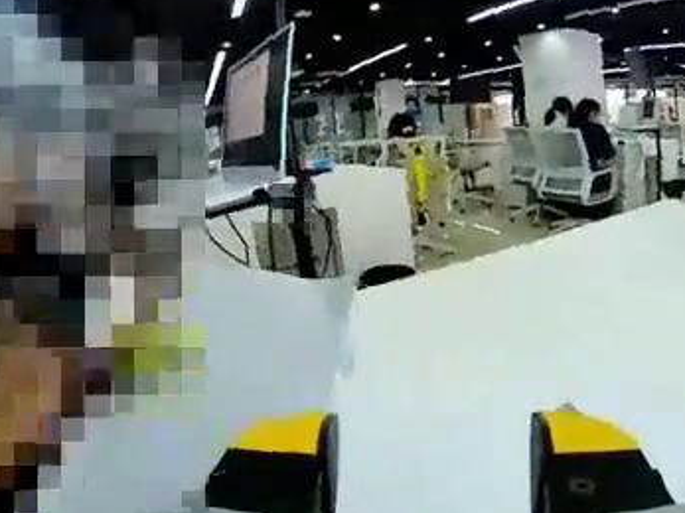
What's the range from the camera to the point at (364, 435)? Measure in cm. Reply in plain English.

28.6 cm or so.

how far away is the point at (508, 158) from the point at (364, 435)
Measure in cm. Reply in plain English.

Roughly 392.0 cm in a straight line.

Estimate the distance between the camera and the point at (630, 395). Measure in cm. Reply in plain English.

Looks like 24.9 cm.

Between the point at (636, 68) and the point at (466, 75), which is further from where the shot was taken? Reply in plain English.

The point at (466, 75).

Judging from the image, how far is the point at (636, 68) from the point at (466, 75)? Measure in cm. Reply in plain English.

It comes to 270.1 cm.

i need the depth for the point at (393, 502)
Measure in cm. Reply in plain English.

21.9 cm or so.

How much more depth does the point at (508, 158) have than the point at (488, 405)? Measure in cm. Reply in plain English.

The point at (508, 158) is 342.0 cm farther back.

